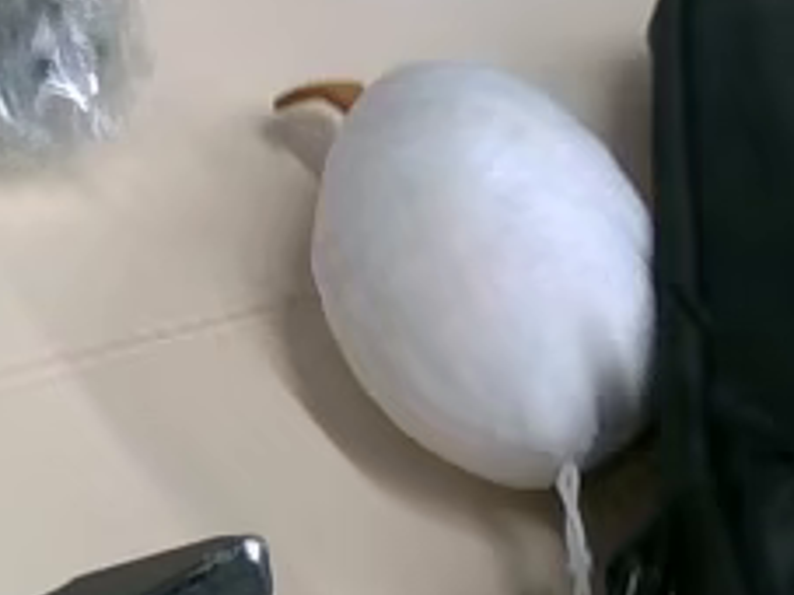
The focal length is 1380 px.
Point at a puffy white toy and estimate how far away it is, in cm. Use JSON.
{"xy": [484, 232], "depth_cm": 22.1}
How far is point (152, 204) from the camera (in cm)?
27.3
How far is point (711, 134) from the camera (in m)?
0.268
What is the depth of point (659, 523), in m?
0.198
